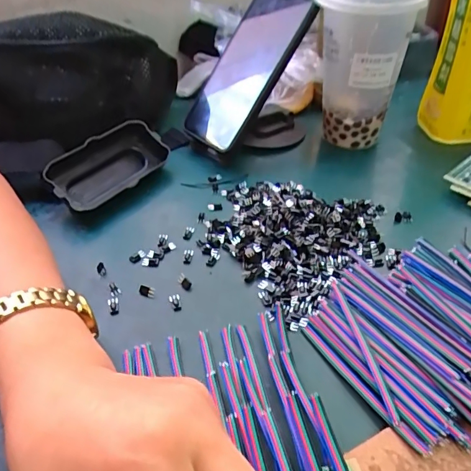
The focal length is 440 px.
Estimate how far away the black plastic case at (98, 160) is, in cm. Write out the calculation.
Edge pixels: (55, 195), (158, 135)
True span ≈ 10.6 cm
Apparent span = sqrt((158 - 55)^2 + (195 - 135)^2) = 119 px
Distance = focal length * true span / apparent span = 440 * 10.6 / 119 = 39.2 cm
